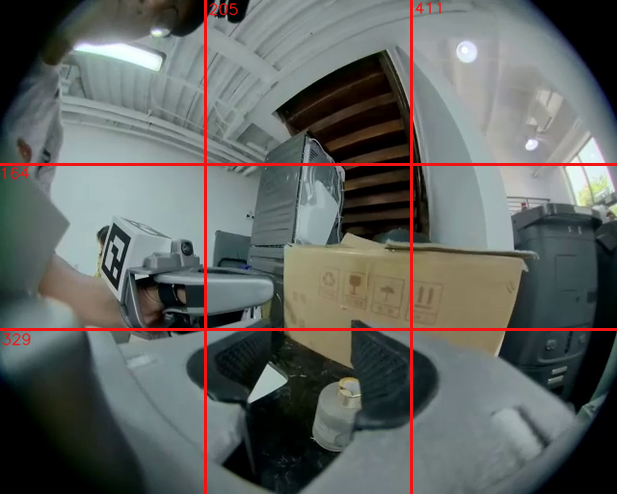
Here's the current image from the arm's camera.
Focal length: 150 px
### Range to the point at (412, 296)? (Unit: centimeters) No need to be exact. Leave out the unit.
20

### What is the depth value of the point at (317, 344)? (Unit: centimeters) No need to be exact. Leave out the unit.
33

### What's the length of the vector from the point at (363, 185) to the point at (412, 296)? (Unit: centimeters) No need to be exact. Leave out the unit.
192

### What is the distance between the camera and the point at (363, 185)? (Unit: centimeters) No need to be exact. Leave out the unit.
181

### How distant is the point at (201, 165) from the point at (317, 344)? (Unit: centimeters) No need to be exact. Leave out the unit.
285

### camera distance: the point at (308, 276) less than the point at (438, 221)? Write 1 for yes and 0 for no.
1

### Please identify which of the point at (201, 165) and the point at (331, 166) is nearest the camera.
point at (331, 166)

